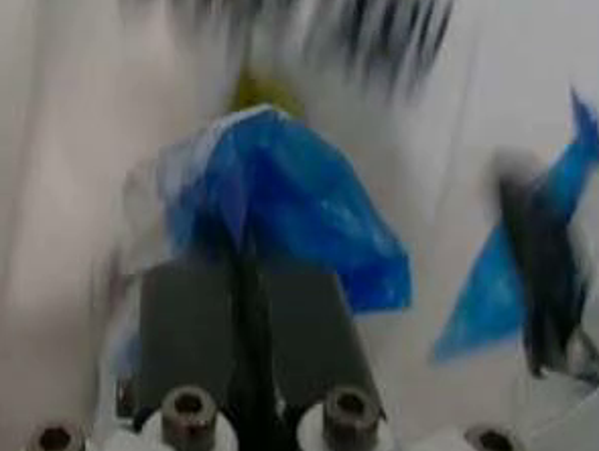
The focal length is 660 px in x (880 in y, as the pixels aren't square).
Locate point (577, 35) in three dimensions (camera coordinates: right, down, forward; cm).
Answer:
(19.8, -10.3, 53.0)

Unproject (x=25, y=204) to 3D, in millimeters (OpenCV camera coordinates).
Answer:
(-162, -10, 370)

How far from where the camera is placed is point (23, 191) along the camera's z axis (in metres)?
0.372

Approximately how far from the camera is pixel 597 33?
0.538m

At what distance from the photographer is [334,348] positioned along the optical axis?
10.6 cm

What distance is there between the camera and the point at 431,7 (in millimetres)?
415

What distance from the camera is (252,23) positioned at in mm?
348

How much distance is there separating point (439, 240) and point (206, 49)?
295 mm

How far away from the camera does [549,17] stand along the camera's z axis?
51.2 centimetres

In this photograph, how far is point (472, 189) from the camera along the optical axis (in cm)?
56.9

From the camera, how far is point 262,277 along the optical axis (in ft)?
0.385

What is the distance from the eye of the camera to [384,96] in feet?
1.375

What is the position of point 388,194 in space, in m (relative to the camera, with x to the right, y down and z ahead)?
(0.056, -0.015, 0.450)
